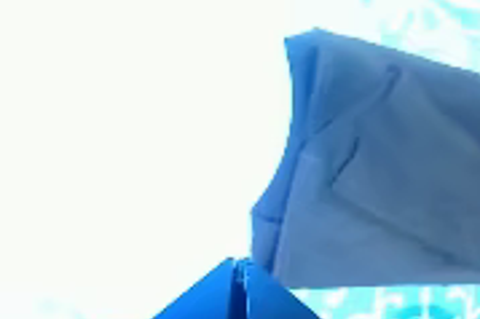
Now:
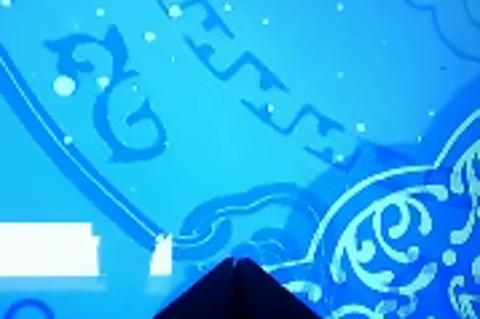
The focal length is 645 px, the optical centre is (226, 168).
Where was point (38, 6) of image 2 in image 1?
out of view
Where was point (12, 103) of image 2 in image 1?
out of view
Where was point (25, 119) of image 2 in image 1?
out of view
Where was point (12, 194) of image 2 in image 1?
out of view
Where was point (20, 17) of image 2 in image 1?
out of view
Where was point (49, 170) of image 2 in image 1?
out of view
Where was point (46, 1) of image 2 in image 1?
out of view
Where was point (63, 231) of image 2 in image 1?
out of view
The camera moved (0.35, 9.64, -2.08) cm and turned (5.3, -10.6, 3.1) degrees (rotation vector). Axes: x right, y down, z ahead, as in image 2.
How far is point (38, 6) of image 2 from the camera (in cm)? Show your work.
In image 1: out of view, so can't triangulate
Estimated depth ≈ 46.5 cm
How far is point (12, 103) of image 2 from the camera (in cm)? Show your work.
In image 1: out of view, so can't triangulate
Estimated depth ≈ 46.4 cm
